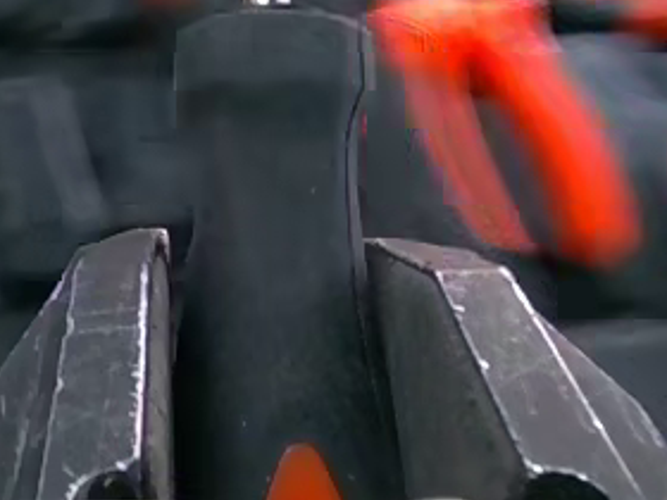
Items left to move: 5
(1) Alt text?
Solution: Two worn metal gripper jaws on either side of a long black object, with a blurry orange-red item nearby.
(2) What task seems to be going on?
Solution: The gripper seems to be picking up or moving a dark object held between its jaws.
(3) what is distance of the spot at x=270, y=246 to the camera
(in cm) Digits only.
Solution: 9.4
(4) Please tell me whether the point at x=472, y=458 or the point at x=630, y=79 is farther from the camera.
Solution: point at x=630, y=79
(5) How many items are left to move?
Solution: There are 5 items left to move.
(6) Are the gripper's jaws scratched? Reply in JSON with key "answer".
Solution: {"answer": "yes"}
